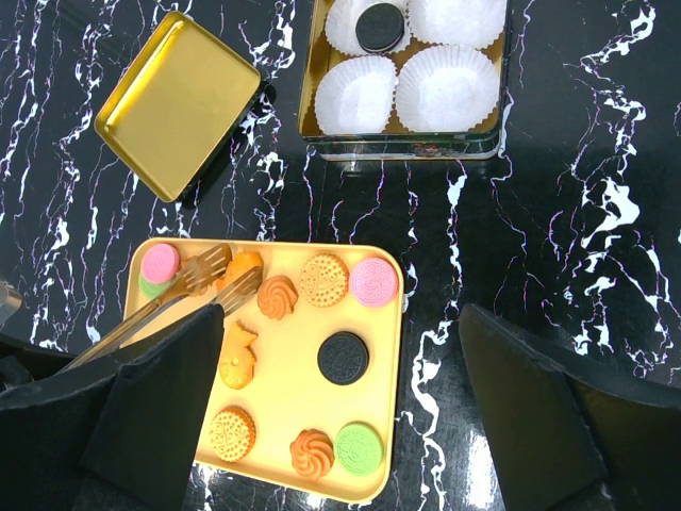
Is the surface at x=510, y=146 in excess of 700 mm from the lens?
No.
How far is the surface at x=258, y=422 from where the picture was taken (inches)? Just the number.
15.7
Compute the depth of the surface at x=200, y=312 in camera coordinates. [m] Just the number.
0.132
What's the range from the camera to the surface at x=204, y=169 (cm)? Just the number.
45.5
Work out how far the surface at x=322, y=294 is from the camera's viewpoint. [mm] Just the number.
385
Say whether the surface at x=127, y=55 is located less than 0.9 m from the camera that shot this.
Yes.
